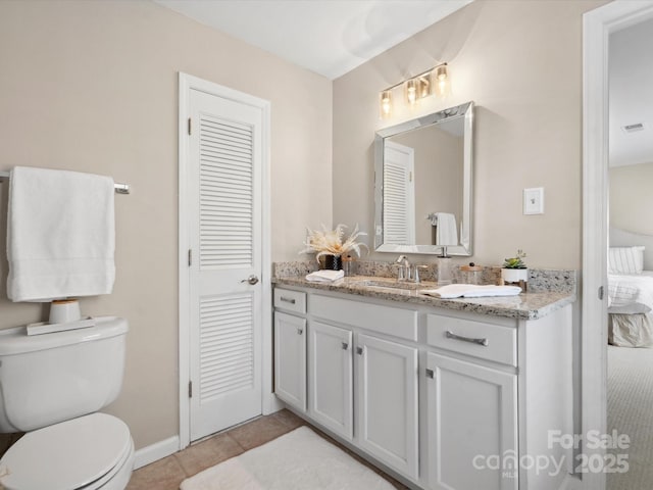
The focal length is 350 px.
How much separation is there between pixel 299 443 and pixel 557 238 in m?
1.72

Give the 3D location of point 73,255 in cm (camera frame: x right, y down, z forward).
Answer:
(-110, 5, 152)

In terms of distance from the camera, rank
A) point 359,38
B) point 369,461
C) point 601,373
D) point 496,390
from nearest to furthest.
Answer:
point 496,390 < point 601,373 < point 369,461 < point 359,38

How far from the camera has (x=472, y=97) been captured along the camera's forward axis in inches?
74.7

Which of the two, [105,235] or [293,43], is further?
[293,43]

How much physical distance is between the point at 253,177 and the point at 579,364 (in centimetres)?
199

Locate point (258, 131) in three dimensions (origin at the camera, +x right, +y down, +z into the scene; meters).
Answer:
(-0.45, -0.75, 2.28)

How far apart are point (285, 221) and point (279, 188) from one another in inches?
9.0

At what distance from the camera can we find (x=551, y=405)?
1.34 m

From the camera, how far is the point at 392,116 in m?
2.32

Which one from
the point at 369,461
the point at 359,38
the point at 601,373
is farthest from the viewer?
the point at 359,38

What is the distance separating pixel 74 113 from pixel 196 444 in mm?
1843

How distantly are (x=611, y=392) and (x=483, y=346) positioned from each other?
200cm

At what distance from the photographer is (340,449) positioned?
1.92m

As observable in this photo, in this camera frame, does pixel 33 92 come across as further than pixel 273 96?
No

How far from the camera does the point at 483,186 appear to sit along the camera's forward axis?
186cm

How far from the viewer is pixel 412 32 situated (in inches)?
84.5

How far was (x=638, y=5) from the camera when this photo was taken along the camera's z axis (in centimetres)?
140

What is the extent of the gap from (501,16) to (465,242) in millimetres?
1162

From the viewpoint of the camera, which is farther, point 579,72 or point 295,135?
point 295,135

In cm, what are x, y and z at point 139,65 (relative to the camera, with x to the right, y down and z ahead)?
(-98, -94, 182)

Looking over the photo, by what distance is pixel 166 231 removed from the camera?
1903 mm

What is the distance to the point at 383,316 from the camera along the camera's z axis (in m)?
1.61
